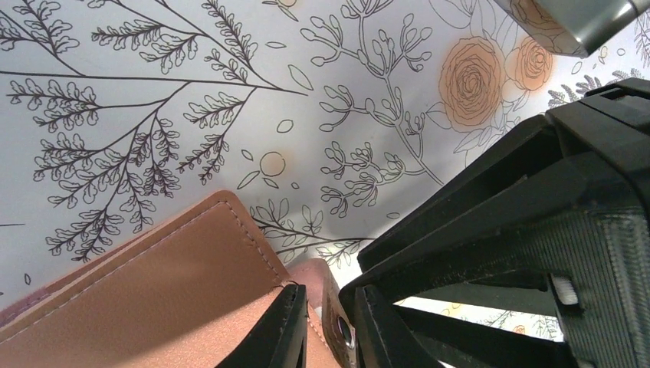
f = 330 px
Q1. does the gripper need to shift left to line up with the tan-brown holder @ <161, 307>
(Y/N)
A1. Y.

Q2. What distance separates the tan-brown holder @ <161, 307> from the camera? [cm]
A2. It's roughly 9.1 cm from the lens.

